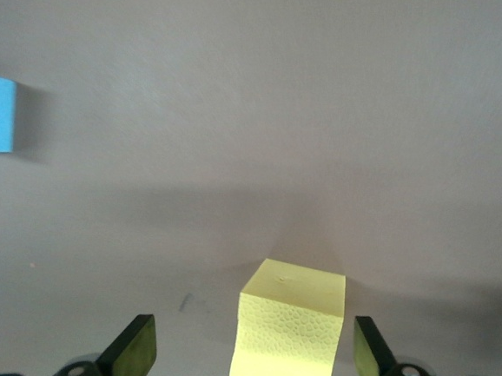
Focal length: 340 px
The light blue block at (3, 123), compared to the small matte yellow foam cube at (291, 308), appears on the left side in the image.
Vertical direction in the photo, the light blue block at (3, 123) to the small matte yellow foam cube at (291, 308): down.
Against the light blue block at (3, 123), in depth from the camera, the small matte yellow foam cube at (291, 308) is closer.
